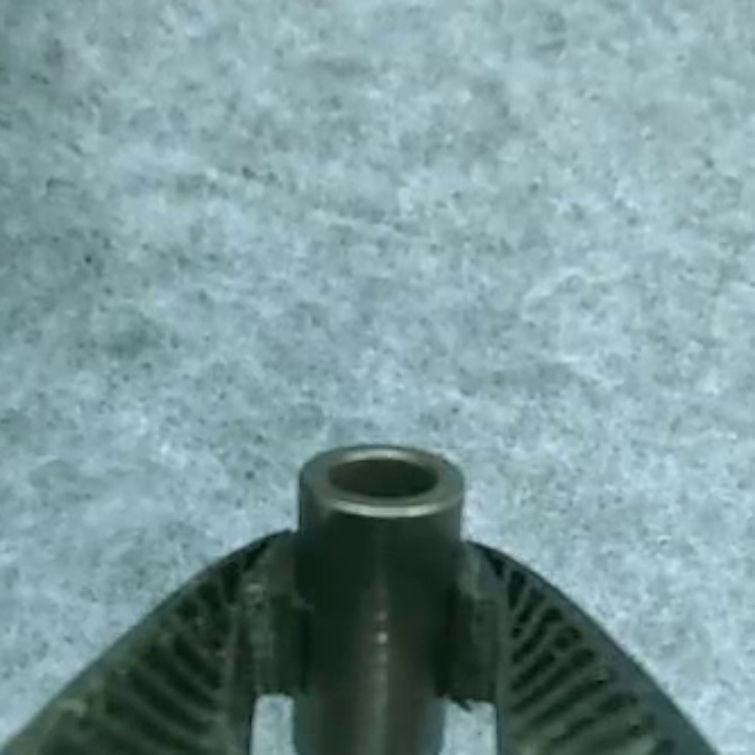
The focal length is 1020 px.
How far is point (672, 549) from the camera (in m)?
0.155
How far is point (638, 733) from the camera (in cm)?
9.2
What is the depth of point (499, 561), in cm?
12.2
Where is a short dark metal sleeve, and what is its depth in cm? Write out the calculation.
Pixel: (377, 540)
Opposite edges: (301, 612), (449, 618)
Size in the image = sqrt((449 - 301)**2 + (618 - 612)**2) = 148 px
True size ~ 1.6 cm
Distance from the camera = focal length * true size / size in the image = 1020 * 1.6 / 148 = 11.0 cm
